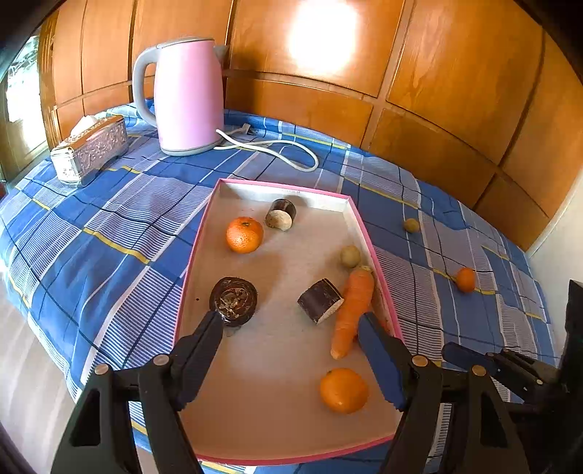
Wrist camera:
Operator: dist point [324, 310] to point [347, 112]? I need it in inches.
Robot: 18.4 in
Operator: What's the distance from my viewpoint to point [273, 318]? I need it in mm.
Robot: 197 mm
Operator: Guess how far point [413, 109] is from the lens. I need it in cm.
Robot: 37.7 cm
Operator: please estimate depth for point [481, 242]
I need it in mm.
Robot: 386 mm
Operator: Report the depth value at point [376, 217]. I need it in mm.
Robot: 346 mm
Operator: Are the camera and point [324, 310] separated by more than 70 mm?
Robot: Yes
